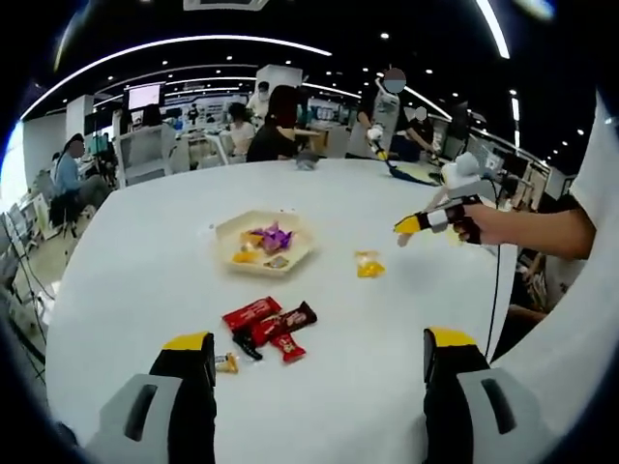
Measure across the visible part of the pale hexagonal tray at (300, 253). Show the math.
Actual span: about 20.2 cm
Opposite edges: (217, 241), (314, 245)
Span in pixels = sqrt((314 - 217)^2 + (245 - 241)^2) = 97 px
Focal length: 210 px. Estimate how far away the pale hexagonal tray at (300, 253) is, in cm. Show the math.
Depth = focal length * actual span / span in pixels = 210 * 20.2 / 97 = 43.7 cm
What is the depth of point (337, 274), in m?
0.38
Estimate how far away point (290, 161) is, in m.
1.06
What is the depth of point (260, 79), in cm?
434.7
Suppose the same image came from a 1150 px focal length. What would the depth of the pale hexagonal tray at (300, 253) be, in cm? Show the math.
Depth = focal length * actual span / span in pixels = 1150 * 20.2 / 97 = 239.5 cm
